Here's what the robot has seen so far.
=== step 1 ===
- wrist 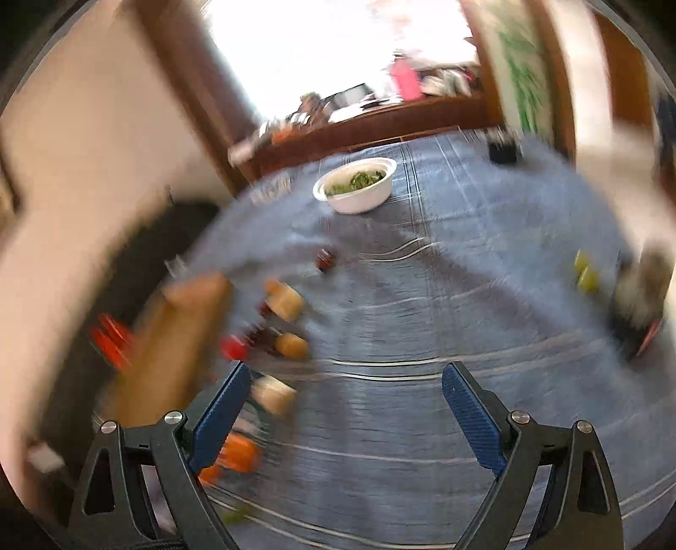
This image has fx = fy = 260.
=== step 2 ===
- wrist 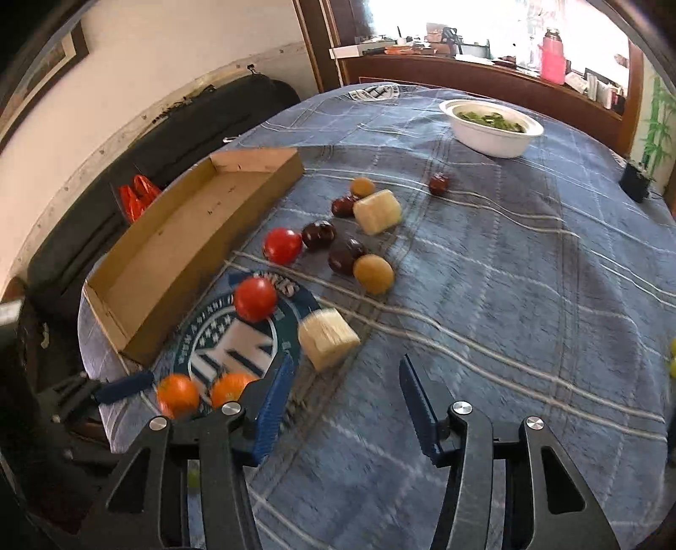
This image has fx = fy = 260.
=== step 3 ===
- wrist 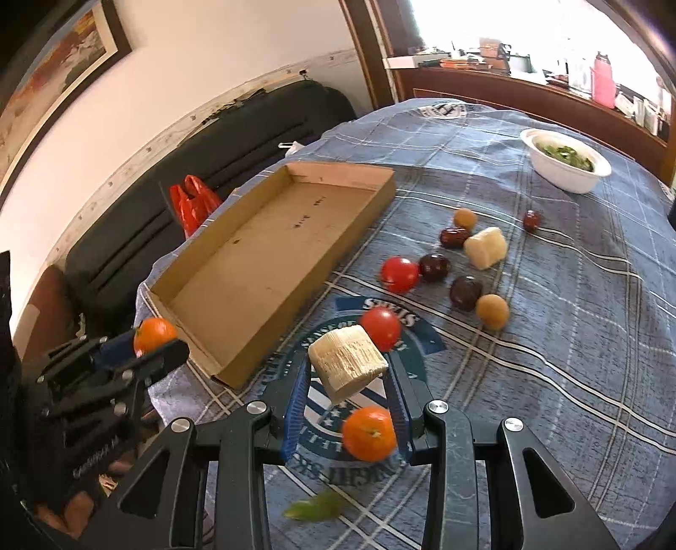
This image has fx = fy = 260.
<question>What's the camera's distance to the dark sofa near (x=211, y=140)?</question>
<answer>963 mm</answer>
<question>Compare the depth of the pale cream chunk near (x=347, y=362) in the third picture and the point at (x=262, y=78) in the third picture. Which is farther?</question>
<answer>The point at (x=262, y=78) in the third picture</answer>
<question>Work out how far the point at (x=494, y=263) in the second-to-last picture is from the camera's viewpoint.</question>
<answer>184 mm</answer>
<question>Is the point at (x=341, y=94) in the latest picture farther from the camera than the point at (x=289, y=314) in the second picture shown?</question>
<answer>Yes</answer>
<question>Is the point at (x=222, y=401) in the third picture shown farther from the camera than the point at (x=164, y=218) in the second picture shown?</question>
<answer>No</answer>
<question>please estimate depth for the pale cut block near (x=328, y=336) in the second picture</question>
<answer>145 mm</answer>
